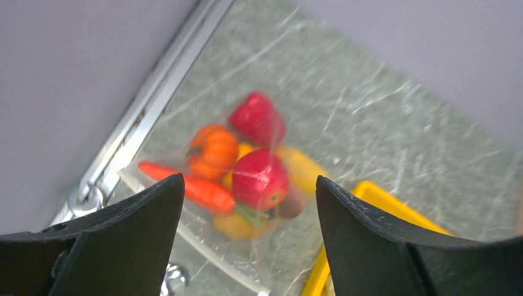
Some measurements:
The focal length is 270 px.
In the photo, the orange pumpkin is found to the left of the gripper.
Along the tool axis, the orange pumpkin sits beyond the tool tip by 0.16 m.
